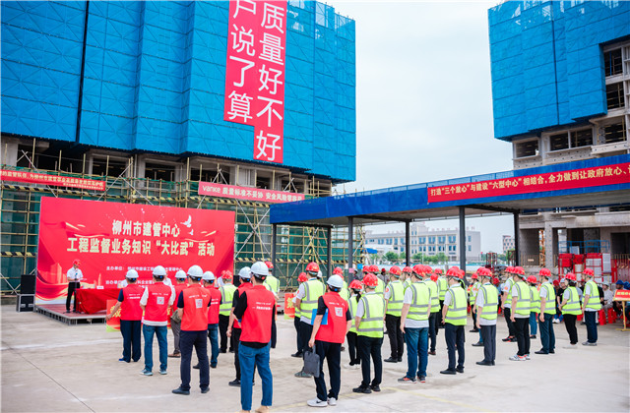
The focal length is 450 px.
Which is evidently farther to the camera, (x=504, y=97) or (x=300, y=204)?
(x=504, y=97)

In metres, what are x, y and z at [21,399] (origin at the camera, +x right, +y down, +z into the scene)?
(-4.58, 3.02, 7.09)

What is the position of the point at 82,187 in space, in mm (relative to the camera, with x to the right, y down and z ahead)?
(-13855, -1142, 27047)

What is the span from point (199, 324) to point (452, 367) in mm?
5205

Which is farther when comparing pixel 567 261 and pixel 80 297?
pixel 567 261

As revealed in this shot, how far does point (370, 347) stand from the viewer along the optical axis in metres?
7.82

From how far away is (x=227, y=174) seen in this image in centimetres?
4394

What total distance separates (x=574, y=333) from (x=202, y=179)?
3428 cm

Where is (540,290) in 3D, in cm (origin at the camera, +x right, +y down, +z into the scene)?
(574, 214, 1155)

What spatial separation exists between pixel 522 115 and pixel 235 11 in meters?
30.7

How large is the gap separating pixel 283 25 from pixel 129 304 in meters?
34.8

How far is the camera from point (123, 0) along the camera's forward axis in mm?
33844

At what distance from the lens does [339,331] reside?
283 inches

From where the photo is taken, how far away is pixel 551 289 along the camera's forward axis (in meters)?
12.1

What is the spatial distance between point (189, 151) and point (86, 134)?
708 centimetres

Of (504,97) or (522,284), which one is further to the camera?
(504,97)

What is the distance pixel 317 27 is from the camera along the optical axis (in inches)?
1705

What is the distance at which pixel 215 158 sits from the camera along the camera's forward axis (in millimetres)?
36531

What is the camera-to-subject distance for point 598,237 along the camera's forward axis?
4362 centimetres

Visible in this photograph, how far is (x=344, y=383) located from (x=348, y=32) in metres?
43.3

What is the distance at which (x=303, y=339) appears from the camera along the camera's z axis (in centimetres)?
958

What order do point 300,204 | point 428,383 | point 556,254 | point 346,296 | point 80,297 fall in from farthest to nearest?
1. point 556,254
2. point 300,204
3. point 80,297
4. point 346,296
5. point 428,383

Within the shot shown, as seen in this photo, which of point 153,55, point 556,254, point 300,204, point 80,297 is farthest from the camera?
point 556,254
